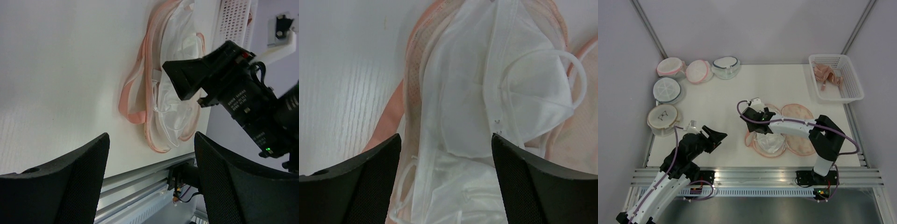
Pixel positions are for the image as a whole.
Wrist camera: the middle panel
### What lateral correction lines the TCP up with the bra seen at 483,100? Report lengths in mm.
Right 38 millimeters

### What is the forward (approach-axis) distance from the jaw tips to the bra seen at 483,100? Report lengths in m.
Roughly 0.047 meters

